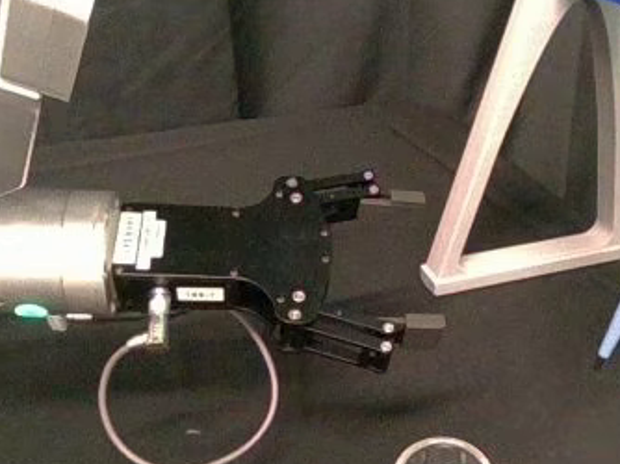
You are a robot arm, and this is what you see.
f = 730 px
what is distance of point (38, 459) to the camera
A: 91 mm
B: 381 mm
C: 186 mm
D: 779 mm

B

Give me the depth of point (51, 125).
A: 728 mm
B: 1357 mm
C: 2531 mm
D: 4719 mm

A

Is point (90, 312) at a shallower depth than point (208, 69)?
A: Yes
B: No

A

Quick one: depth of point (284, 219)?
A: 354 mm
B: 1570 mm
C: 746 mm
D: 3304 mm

A

